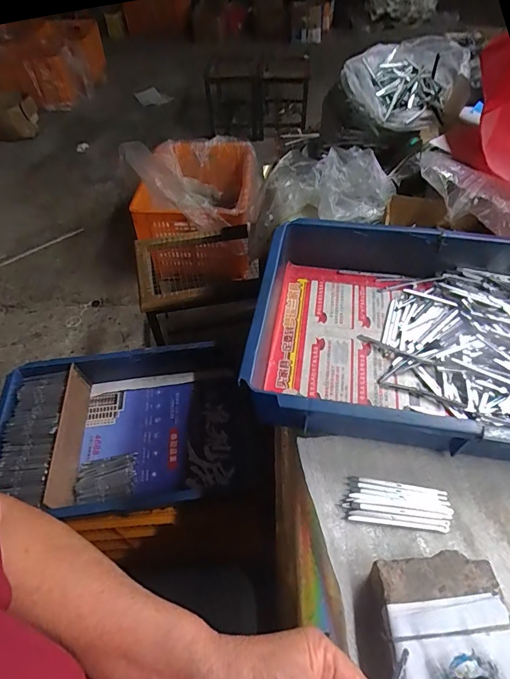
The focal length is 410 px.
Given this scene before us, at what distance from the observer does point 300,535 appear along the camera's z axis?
389 millimetres

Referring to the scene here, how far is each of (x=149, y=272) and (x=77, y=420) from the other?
0.389 m

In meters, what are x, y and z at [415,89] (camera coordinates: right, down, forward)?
(0.251, -0.392, 0.645)

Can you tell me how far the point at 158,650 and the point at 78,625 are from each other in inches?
2.10

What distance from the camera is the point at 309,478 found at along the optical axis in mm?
402

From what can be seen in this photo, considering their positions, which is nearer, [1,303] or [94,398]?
[94,398]

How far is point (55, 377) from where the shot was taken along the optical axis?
73.4 cm

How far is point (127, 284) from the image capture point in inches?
49.91

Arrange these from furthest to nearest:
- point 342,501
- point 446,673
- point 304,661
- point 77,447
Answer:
point 77,447, point 342,501, point 446,673, point 304,661

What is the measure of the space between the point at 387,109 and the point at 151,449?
671mm

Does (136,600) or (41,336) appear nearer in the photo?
(136,600)

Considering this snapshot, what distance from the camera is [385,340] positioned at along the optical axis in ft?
1.635

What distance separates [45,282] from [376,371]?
114.7 cm

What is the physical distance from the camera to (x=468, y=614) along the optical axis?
30.2 cm

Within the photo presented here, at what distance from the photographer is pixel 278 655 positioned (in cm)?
25.0

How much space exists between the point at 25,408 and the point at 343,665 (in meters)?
0.625

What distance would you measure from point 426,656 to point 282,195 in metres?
0.590

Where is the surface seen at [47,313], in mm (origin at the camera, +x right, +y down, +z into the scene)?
(-611, -76, 1214)

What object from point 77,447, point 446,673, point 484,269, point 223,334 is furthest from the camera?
point 223,334

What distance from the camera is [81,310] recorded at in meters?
1.243

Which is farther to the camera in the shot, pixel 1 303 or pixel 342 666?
pixel 1 303

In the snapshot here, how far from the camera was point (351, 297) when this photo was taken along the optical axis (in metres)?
0.548

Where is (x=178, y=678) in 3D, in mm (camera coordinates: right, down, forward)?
(-46, 203, 247)
